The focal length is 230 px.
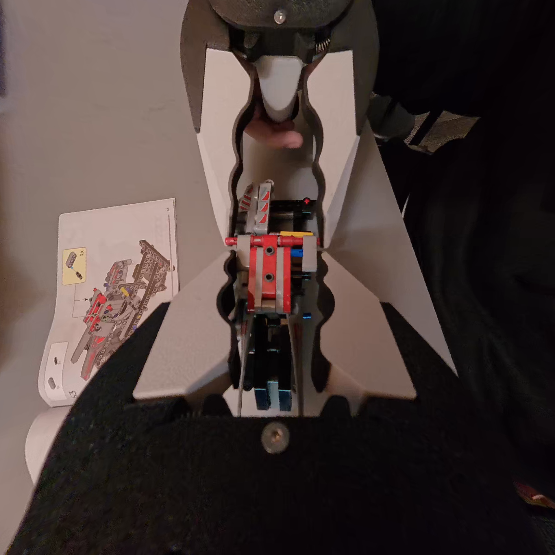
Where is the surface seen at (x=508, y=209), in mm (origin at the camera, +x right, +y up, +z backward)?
(183, 54, -185)

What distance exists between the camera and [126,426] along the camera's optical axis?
0.181 feet

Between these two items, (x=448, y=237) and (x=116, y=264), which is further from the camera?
(x=116, y=264)

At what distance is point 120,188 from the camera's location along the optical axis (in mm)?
252

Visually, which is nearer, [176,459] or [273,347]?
[176,459]

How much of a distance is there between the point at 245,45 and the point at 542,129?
0.677ft

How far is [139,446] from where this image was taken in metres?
0.05

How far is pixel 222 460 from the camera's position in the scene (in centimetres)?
4.6

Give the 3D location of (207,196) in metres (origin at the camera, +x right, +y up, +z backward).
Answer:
(-0.073, 0.085, -0.244)

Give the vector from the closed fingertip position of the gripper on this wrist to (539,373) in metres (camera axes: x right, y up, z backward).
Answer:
(0.194, -0.086, -0.019)

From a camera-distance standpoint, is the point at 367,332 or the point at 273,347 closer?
the point at 367,332

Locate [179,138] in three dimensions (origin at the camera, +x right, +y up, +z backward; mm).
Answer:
(-108, 153, -257)

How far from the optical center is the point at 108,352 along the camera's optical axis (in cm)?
21.3

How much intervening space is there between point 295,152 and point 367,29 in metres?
0.13

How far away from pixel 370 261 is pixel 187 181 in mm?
206

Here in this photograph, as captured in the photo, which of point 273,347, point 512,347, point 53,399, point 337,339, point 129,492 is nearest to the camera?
point 129,492

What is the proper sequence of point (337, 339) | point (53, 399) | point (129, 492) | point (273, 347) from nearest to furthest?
point (129, 492)
point (337, 339)
point (273, 347)
point (53, 399)

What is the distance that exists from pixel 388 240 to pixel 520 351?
0.430 feet

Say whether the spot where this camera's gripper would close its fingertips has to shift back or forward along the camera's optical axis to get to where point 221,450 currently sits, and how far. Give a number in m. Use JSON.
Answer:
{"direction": "back", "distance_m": 0.105}

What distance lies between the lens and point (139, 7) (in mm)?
288

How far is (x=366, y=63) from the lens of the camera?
12.2 centimetres

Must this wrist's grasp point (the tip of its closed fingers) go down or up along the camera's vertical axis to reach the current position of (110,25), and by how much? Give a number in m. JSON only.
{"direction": "up", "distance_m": 0.296}

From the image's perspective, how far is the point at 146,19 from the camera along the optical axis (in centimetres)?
28.5

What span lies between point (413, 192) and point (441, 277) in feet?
0.34

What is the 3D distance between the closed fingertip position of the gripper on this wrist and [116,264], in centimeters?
18.6

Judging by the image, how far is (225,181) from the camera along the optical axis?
0.438 ft

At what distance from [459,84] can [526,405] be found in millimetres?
285
